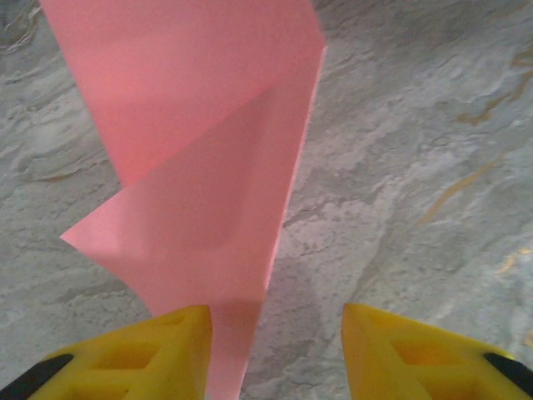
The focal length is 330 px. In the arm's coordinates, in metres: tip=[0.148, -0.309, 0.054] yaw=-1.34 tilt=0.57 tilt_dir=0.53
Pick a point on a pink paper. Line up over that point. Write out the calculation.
Pink paper: pixel (196, 89)
Going straight down, the gripper lands at: (293, 297)
Error right in the picture ≈ -0.042 m
Error up in the picture ≈ 0.089 m
Picture right, in the arm's axes = (cos(yaw), sin(yaw)) = (cos(-1.34), sin(-1.34)) = (0.229, -0.973)
Picture up, in the arm's axes = (-sin(yaw), cos(yaw)) = (0.973, 0.229)
Move = error right × picture right + error up × picture up = -0.042 × (0.229, -0.973) + 0.089 × (0.973, 0.229) = (0.077, 0.061) m
Target = tip + move = (0.148, -0.309) + (0.077, 0.061) = (0.225, -0.248) m
Distance to move = √(0.077² + 0.061²) = 0.098 m
Lined up to begin with (within 0.02 m)? 0.098 ≥ 0.02, so no
